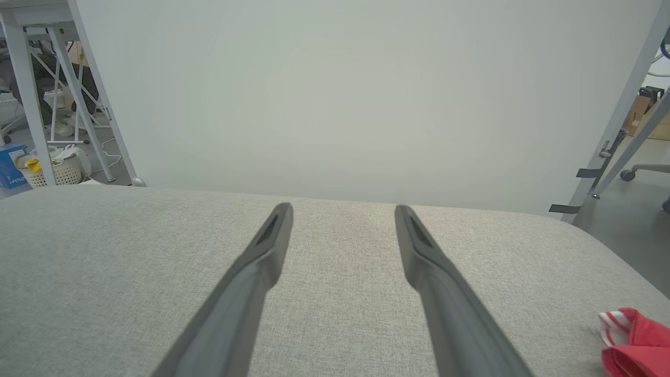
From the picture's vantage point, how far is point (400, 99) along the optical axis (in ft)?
1.619

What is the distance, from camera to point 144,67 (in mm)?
533

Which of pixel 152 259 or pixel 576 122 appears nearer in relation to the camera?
pixel 152 259

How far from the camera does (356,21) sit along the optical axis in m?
0.447

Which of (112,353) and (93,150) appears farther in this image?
(93,150)

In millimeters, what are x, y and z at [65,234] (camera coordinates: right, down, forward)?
(-350, 62, 321)

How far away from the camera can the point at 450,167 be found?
1.782 ft

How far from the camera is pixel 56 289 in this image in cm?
24.5

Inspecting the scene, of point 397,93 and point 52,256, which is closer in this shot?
point 52,256

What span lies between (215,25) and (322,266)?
0.489m

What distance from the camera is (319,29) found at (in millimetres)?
460

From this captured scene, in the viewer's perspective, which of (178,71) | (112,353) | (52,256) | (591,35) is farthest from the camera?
(178,71)

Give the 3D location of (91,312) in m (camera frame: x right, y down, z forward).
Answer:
(-0.221, 0.115, 0.224)

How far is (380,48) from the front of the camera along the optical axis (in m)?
0.460

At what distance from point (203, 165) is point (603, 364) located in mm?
703

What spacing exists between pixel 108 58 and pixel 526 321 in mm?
835

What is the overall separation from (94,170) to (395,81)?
1.550 m

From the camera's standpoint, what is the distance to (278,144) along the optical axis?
0.566 meters

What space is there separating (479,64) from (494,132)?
136 mm

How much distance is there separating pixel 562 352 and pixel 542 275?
0.097 meters

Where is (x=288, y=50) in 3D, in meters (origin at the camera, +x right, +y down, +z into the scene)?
(-0.085, -0.256, 0.482)

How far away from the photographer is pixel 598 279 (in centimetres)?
28.3

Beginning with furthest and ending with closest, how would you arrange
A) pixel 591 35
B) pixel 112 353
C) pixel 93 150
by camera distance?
pixel 93 150 → pixel 591 35 → pixel 112 353
